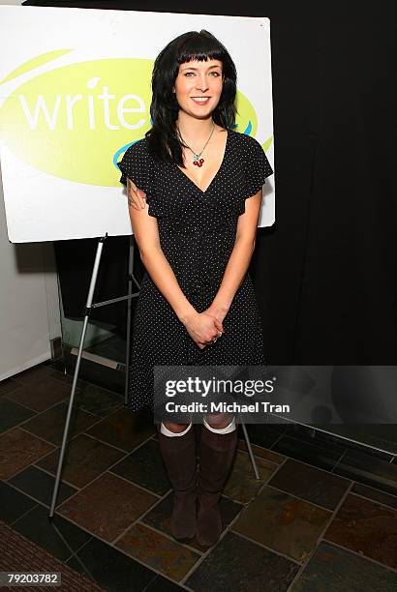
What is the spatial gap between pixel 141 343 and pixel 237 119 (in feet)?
2.72

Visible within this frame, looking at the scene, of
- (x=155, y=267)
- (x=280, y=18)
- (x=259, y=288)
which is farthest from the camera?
(x=259, y=288)

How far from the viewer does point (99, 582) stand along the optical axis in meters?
1.65

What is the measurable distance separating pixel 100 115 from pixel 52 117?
0.15 m

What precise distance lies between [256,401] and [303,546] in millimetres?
717

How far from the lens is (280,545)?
5.86 ft

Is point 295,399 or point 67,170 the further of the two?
point 295,399

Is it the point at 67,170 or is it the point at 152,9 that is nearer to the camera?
the point at 67,170

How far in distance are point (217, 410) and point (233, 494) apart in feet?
1.68

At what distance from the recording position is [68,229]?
5.73 feet

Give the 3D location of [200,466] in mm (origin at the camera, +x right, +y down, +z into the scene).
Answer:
(8, 585, 1787)

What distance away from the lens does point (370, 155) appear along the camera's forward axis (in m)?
1.80

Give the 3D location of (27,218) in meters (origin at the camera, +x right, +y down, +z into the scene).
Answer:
(-0.55, -0.25, 1.69)

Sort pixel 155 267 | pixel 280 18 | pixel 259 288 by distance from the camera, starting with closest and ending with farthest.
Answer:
pixel 155 267 → pixel 280 18 → pixel 259 288

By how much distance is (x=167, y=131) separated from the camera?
152cm

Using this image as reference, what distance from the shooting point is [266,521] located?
1.89 metres

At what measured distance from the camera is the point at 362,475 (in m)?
2.11

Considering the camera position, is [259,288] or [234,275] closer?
[234,275]

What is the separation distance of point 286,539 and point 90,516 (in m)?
0.71

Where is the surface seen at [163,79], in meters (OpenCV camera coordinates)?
(-0.10, -0.61, 1.46)

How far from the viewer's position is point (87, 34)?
165 cm

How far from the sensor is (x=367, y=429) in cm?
220

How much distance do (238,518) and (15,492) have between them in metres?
0.87
